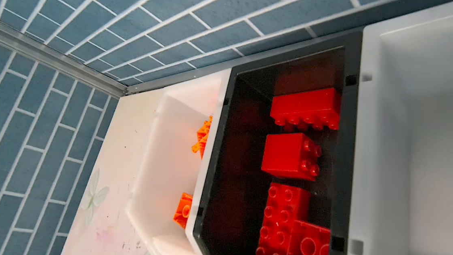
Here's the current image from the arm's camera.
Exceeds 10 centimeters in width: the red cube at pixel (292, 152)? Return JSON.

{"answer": false}

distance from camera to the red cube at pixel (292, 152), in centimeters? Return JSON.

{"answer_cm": 23.4}

